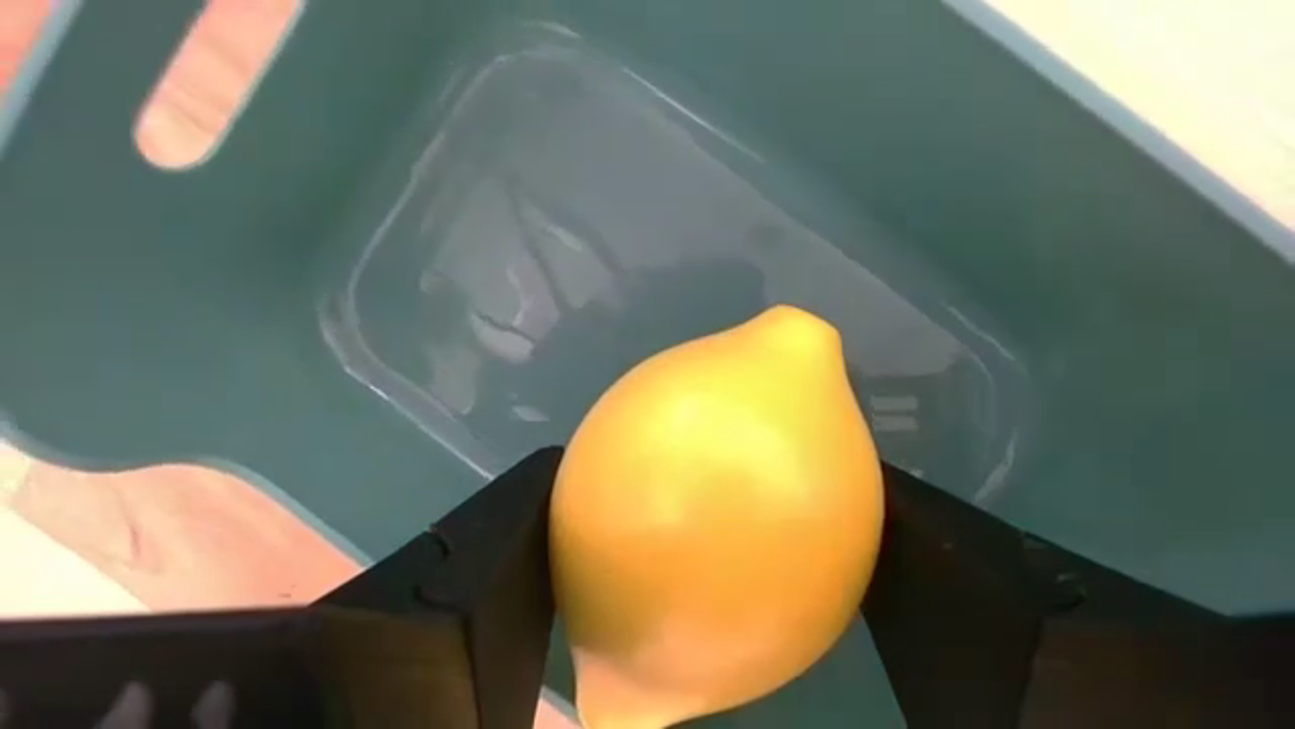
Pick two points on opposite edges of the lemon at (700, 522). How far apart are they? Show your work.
True size ≈ 4.5 cm
Endpoints: (552, 565), (880, 470)
Size in pixels = √((880 − 552)² + (565 − 470)²) = 341 px
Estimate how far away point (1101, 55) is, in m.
0.120
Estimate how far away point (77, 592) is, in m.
0.143
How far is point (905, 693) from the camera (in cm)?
8.6
